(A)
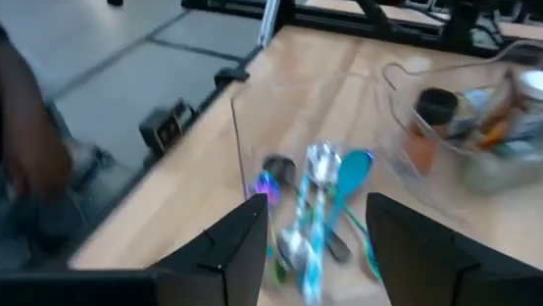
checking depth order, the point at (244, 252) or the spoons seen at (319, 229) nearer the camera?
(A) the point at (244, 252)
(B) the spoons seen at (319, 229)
(A)
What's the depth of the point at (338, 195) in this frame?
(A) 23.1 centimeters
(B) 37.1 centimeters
(B)
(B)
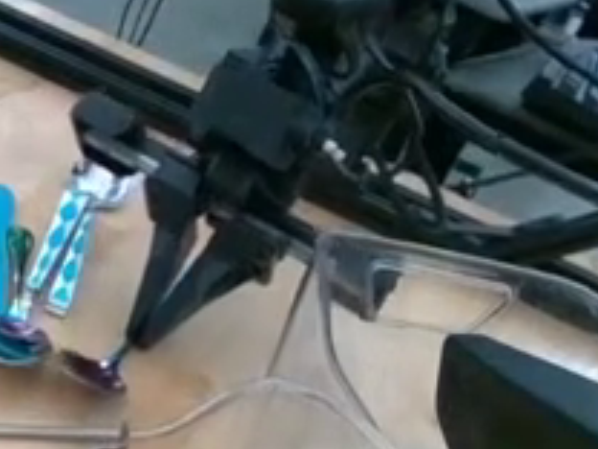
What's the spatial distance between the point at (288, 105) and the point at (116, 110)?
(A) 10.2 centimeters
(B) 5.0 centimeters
(A)
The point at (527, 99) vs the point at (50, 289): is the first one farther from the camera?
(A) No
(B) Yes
(B)
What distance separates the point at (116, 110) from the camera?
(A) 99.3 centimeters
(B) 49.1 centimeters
(B)
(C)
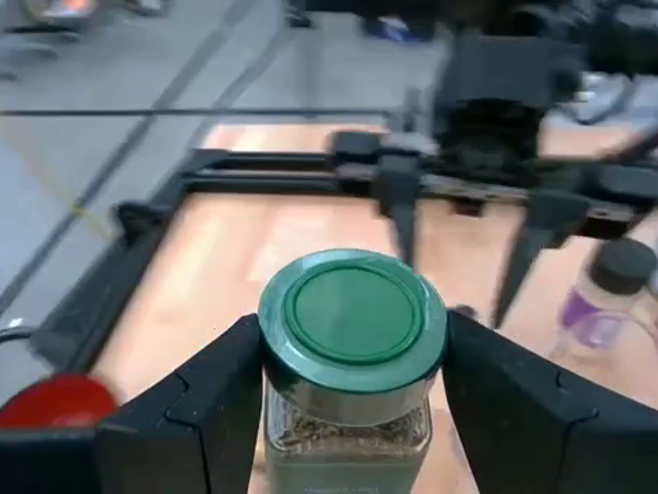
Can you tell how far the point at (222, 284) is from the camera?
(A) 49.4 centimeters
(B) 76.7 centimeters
(A)
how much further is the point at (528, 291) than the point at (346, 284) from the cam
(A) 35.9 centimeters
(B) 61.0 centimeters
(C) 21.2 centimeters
(A)
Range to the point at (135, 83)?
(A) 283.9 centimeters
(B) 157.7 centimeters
(A)
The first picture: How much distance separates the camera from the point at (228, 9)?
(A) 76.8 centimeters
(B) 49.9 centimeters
(A)
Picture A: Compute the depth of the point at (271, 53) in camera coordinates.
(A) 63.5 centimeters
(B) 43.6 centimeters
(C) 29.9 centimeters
(A)
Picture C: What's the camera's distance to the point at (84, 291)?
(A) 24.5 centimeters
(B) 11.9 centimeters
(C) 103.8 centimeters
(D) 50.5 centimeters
(D)
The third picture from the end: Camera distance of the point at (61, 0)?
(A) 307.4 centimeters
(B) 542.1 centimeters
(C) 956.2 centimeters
(A)
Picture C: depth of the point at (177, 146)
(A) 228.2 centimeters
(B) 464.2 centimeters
(A)
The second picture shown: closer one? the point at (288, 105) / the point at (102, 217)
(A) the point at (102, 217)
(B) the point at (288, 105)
(B)
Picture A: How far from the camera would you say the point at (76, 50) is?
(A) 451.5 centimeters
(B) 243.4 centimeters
(B)
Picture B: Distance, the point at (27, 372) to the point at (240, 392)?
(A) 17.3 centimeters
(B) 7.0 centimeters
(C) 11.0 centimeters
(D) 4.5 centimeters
(C)
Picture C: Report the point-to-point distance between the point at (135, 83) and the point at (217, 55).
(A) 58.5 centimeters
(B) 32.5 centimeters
(A)
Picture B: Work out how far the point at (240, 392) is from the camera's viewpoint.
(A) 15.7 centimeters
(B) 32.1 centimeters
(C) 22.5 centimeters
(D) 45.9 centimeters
(D)
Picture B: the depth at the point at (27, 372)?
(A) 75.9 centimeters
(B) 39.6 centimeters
(B)
